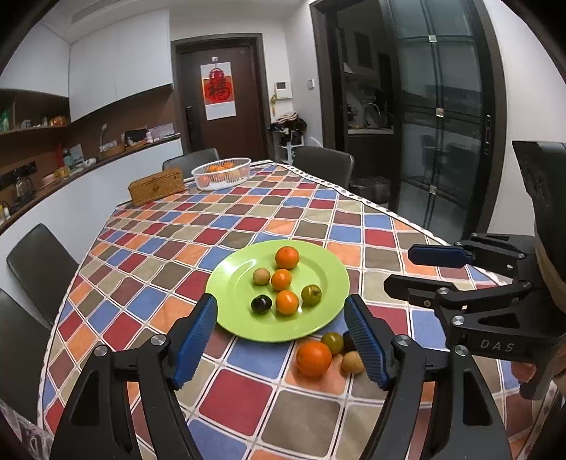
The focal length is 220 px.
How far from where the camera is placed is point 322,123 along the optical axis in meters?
1.762

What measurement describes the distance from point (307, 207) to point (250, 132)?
2.062 m

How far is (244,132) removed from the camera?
222.8cm

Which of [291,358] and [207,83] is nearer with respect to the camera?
[291,358]

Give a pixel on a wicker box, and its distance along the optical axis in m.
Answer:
[156,186], 0.797 m

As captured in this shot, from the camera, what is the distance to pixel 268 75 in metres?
1.837

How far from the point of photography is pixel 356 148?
2041mm

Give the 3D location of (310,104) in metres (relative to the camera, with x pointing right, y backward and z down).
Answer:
(0.294, -1.818, -1.335)

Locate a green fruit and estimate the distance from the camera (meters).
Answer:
(333,342), 0.223 meters

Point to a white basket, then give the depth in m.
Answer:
(221, 173), 0.790 m

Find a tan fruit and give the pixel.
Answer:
(352,363)

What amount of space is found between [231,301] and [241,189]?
546 mm

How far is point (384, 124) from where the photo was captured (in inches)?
100.96

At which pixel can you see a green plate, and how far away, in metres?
[318, 318], 0.260 metres

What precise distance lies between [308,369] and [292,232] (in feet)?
1.065

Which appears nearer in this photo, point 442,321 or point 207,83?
point 442,321

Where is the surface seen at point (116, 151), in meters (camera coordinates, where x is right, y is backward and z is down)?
(-1.478, -1.430, -0.800)

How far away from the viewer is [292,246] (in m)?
0.402

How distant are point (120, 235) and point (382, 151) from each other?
102.21 inches

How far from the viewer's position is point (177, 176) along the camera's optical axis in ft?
2.716

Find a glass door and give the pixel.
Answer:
(442,124)

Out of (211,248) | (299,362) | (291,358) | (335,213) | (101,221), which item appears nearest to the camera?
(299,362)

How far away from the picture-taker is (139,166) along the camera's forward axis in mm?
1523
